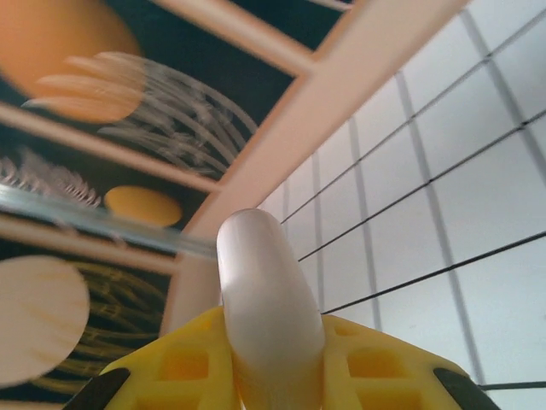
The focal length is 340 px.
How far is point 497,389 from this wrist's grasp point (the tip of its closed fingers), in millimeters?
252

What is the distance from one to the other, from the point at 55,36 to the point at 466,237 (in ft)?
1.878

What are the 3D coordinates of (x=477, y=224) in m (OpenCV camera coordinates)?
(0.188, 0.014, 0.306)

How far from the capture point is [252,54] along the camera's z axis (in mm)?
478

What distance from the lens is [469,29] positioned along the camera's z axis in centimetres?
38.3

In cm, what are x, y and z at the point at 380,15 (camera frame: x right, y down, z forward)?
(13.8, -24.6, 42.6)

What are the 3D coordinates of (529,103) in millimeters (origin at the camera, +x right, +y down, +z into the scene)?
(229, -93, 297)

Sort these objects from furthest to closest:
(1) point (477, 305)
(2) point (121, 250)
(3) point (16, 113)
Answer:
(2) point (121, 250) → (3) point (16, 113) → (1) point (477, 305)

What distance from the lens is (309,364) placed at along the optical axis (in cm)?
6.9

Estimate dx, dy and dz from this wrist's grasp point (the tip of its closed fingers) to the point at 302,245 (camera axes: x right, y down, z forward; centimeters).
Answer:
(4.7, 2.7, 47.0)

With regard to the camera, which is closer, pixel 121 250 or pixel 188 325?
pixel 188 325

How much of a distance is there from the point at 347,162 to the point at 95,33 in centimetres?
40.2

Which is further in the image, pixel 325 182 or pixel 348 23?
pixel 325 182

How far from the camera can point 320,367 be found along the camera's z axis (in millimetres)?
70

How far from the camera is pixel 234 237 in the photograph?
0.100 m

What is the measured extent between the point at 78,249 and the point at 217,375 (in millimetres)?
865

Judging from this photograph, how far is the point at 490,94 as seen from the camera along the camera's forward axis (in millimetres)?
334

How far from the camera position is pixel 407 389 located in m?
0.057

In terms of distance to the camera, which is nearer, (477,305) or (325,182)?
(477,305)

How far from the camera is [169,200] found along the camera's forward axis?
0.793 metres

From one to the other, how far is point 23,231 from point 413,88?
0.841m

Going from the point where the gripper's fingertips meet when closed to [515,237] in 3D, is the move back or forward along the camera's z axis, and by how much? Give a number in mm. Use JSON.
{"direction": "forward", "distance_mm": 181}

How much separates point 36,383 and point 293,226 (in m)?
0.588

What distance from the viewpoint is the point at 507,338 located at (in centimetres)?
25.7

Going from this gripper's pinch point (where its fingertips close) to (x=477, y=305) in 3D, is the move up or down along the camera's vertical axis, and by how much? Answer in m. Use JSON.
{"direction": "down", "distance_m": 0.048}

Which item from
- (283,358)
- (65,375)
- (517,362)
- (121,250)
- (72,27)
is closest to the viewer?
(283,358)

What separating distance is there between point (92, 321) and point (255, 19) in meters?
0.699
